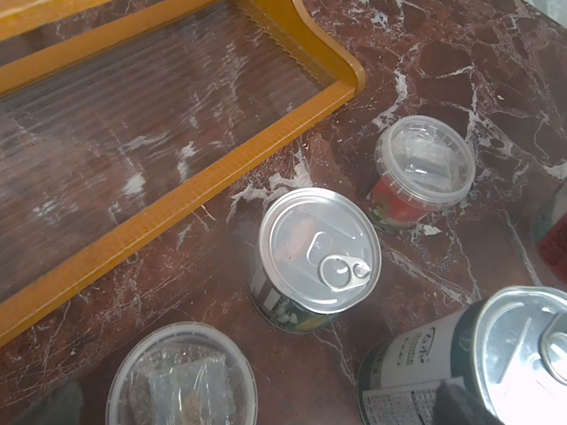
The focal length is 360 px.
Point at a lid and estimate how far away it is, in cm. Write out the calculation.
Pixel: (318, 238)
Edge pixels: (283, 196), (355, 303)
Apparent span = √((355 - 283)² + (303 - 196)²) = 129 px
True span ≈ 7.4 cm
Depth = focal length · true span / apparent span = 360 · 7.4 / 129 = 20.7 cm
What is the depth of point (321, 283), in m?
0.211
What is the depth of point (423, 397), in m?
0.170
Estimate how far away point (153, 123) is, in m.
0.315
